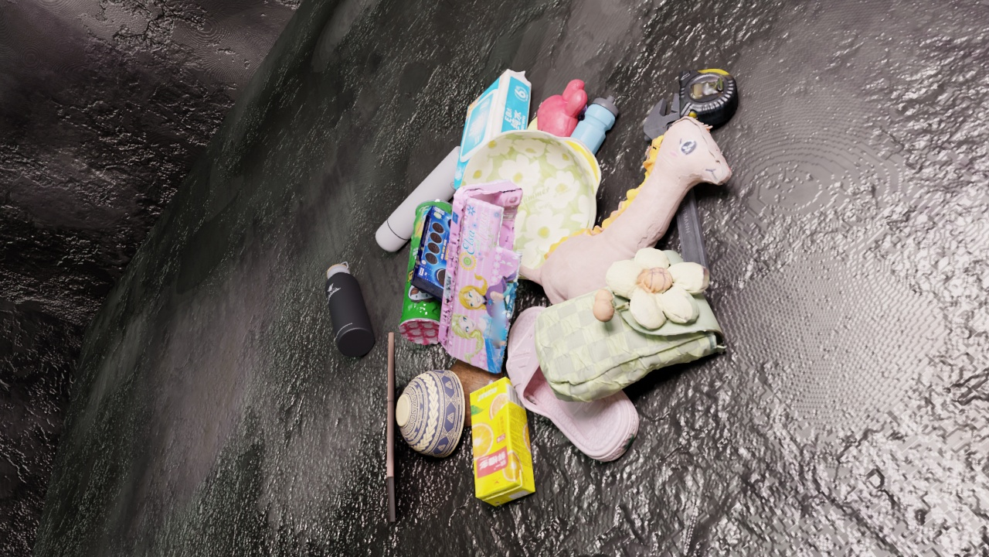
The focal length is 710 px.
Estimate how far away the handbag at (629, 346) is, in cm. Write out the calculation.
Edge pixels: (539, 367), (711, 309)
Real span parallel to the image plane ≈ 17.7 cm
Apparent span = √((711 - 539)² + (367 - 309)²) = 182 px
Distance from the camera = focal length × real span / apparent span = 710 × 17.7 / 182 = 69.0 cm
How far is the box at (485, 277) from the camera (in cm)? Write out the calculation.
Edge pixels: (495, 180), (474, 367)
Real span parallel to the image plane ≈ 22.5 cm
Apparent span = √((495 - 474)² + (367 - 180)²) = 188 px
Distance from the camera = focal length × real span / apparent span = 710 × 22.5 / 188 = 85.0 cm
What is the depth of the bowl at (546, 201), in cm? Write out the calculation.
Edge pixels: (498, 134), (574, 233)
Real span parallel to the image plane ≈ 15.9 cm
Apparent span = √((574 - 498)² + (233 - 134)²) = 125 px
Distance from the camera = focal length × real span / apparent span = 710 × 15.9 / 125 = 90.3 cm
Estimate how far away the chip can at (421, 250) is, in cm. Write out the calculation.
Edge pixels: (432, 200), (417, 344)
Real span parallel to the image plane ≈ 21.8 cm
Apparent span = √((432 - 417)² + (344 - 200)²) = 145 px
Distance from the camera = focal length × real span / apparent span = 710 × 21.8 / 145 = 106.7 cm
